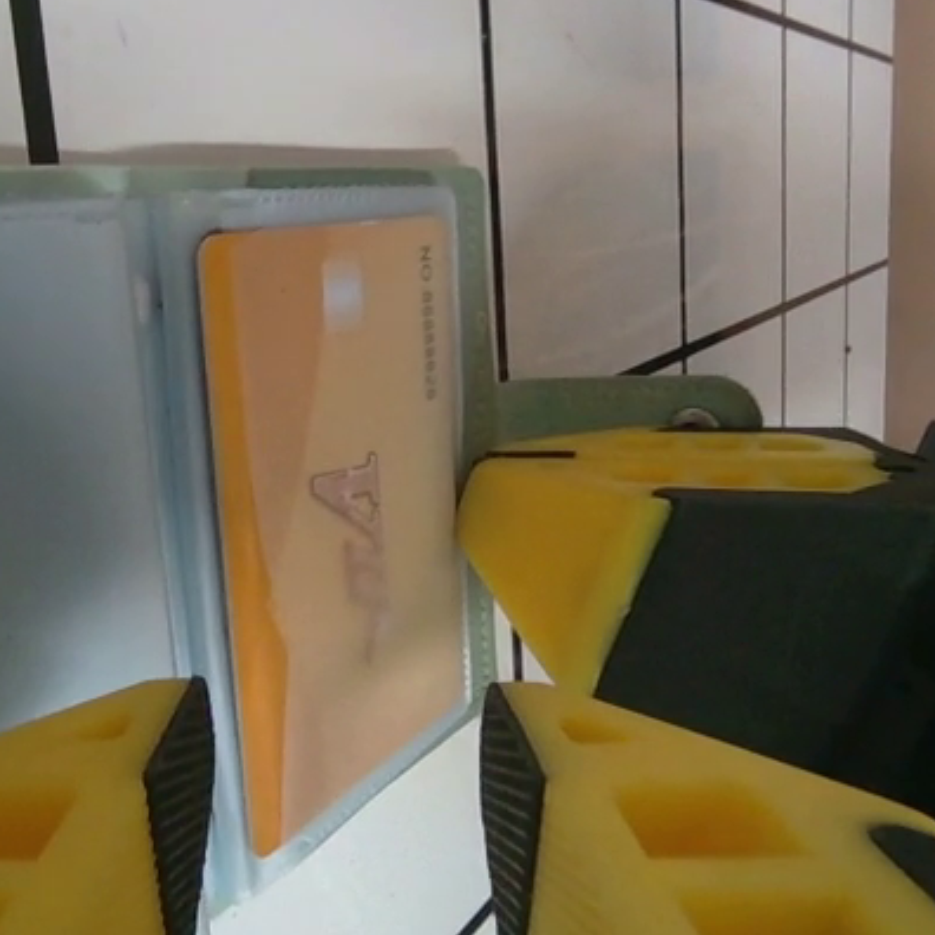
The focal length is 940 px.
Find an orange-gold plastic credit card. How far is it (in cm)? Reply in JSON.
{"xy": [324, 317], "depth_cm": 13.1}
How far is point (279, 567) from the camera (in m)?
0.13
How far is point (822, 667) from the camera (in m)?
0.12
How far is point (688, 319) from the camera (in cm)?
26.5
